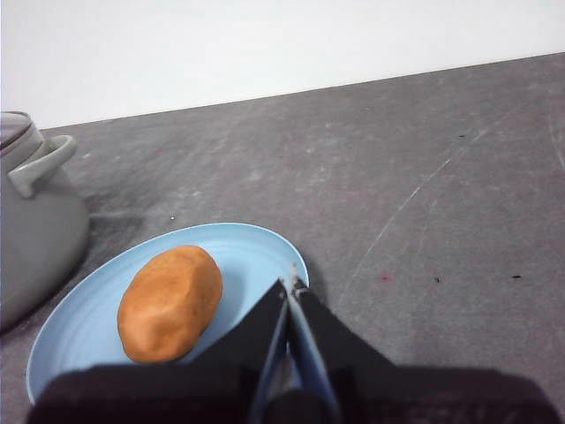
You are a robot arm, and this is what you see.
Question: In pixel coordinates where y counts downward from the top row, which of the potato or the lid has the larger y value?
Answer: the potato

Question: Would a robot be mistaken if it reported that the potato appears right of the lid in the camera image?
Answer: no

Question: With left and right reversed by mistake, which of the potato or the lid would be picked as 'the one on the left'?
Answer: the potato

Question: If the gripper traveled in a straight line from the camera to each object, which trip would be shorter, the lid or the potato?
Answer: the potato

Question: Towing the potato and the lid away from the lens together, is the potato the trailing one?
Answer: yes

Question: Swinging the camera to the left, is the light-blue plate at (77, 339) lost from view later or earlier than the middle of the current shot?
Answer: later

